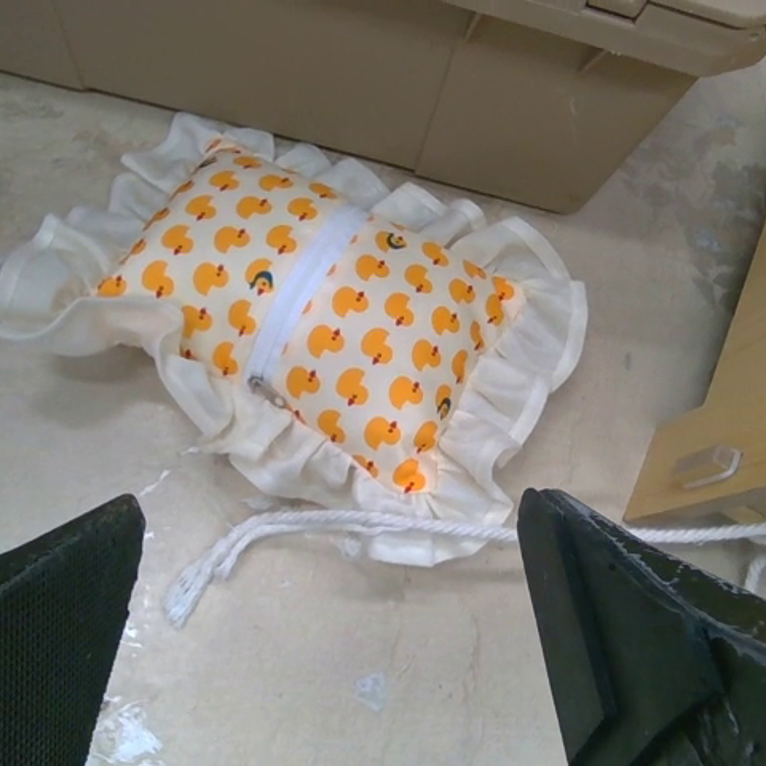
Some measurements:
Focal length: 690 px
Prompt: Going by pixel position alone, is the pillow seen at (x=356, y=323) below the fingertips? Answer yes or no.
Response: no

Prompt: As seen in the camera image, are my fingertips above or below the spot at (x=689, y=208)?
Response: below

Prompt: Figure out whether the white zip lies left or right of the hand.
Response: left

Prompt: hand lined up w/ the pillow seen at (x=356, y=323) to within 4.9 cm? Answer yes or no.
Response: no

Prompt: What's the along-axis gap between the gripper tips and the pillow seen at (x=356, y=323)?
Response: approximately 15.4 cm

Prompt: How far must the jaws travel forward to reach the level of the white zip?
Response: approximately 17.1 cm

